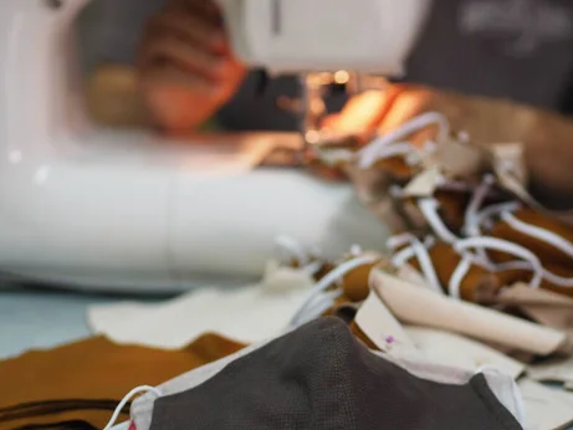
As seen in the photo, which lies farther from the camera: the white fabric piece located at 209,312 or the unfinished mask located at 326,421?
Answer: The white fabric piece.
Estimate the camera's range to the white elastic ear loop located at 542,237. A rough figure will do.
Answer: About 33 inches.
